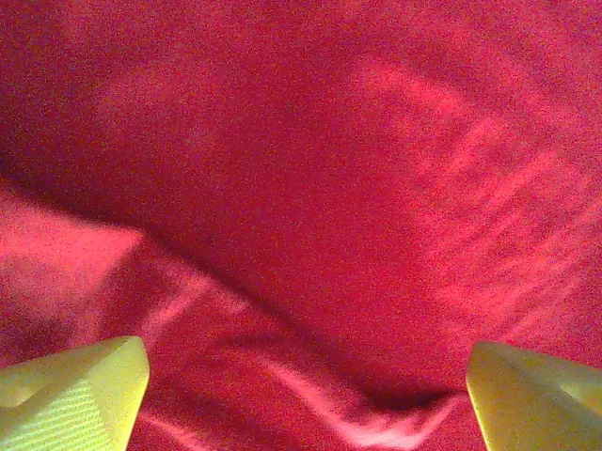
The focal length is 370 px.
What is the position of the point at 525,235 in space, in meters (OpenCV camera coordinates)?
(0.111, 0.005, 0.179)

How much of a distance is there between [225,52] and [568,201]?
0.183m

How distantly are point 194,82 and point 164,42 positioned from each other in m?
0.014

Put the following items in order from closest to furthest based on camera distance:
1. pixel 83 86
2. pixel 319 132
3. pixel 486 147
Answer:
pixel 83 86 < pixel 319 132 < pixel 486 147

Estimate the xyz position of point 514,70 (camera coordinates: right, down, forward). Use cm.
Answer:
(9.4, -6.8, 16.0)

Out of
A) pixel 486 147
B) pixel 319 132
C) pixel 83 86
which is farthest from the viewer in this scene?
pixel 486 147

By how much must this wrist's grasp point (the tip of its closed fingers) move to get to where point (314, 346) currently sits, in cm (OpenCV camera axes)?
(0.4, 1.4, 5.3)

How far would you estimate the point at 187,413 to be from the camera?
0.131 metres

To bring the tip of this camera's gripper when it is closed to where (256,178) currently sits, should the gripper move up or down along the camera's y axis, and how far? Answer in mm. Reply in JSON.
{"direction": "up", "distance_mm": 50}

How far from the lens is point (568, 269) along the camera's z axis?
19.6 cm

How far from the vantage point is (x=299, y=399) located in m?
0.148

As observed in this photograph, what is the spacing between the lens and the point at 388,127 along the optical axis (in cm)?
14.2

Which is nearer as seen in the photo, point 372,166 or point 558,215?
point 372,166

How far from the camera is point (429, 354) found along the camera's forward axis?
170 mm

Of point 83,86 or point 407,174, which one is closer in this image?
point 83,86

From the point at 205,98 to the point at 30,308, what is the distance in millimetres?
83

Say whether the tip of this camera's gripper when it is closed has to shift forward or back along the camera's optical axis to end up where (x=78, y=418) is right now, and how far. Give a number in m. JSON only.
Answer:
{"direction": "back", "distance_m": 0.025}

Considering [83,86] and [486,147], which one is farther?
[486,147]

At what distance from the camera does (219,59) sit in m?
0.115

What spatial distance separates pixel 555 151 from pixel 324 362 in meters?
0.150

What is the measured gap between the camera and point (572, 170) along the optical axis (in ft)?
0.605

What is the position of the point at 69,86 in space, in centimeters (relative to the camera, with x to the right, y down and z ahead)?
(-6.5, -3.9, 10.2)

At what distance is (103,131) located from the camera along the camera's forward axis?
4.20 inches

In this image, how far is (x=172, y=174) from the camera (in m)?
0.116

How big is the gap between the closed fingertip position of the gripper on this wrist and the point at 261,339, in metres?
0.048

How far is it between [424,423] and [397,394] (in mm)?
26

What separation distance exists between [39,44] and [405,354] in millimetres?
173
